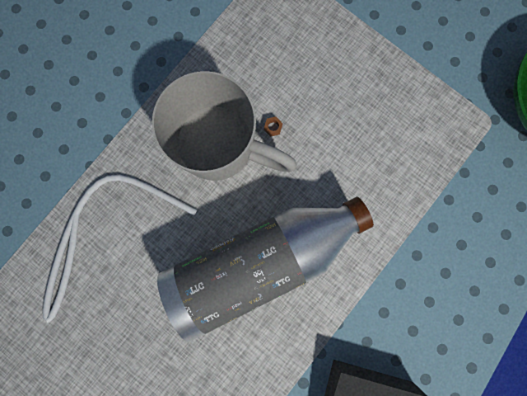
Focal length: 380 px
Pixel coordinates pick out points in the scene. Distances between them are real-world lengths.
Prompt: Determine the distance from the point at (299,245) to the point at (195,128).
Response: 0.16 metres.

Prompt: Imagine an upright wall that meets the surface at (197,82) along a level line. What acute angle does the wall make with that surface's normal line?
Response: 87°.

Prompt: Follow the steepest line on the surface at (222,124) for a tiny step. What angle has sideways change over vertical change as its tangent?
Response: 90°.

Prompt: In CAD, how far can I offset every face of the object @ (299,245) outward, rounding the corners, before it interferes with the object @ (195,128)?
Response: 0.03 metres.

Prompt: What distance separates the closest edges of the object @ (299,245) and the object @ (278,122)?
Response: 0.08 metres.

